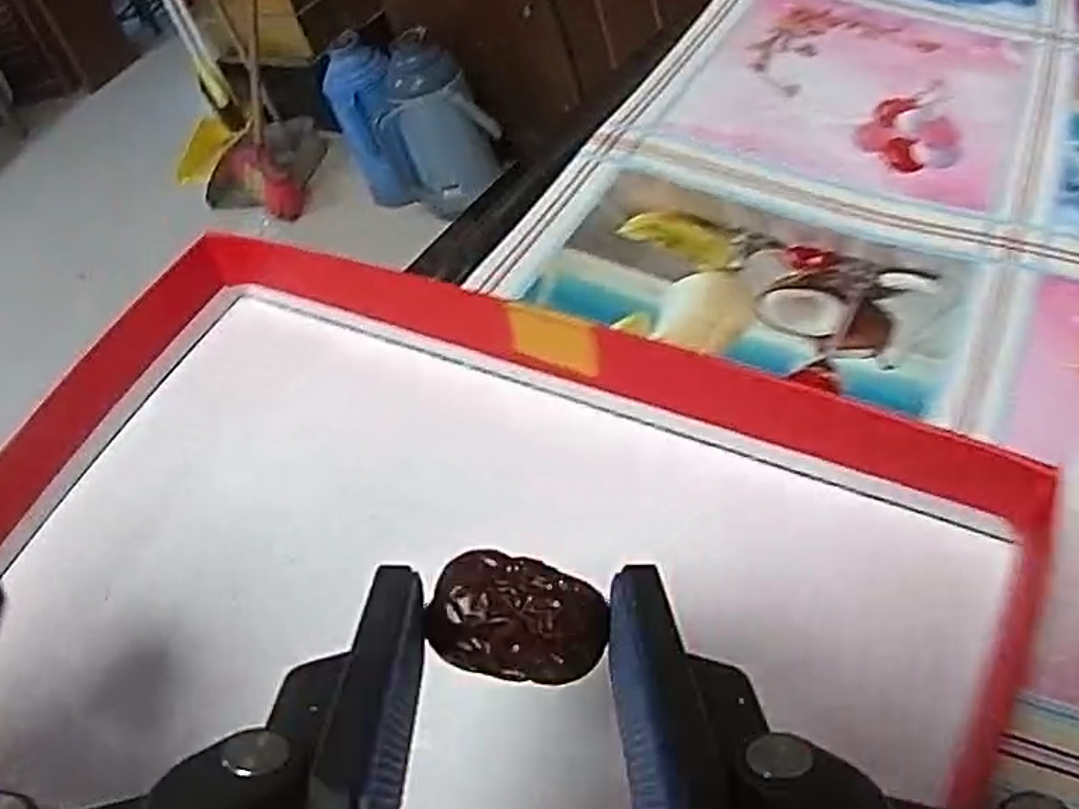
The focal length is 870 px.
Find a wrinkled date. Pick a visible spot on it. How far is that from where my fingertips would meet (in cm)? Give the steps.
Where the fingertips would meet: at (516, 616), depth: about 12.9 cm
Wrinkled date: at (514, 619), depth: about 11.5 cm
Ahead = object depth - fingertip depth = 11.5 - 12.9 = -1.4 cm
Right of the fingertips: about 0.0 cm
Down from the fingertips: about -0.4 cm
Distance = sqrt(ahead^2 + right^2 + down^2) = sqrt((-1.4)^2 + 0.0^2 + (-0.4)^2) = 1.5 cm
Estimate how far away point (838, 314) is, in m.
0.237
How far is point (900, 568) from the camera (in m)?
0.173
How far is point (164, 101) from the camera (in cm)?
276.5
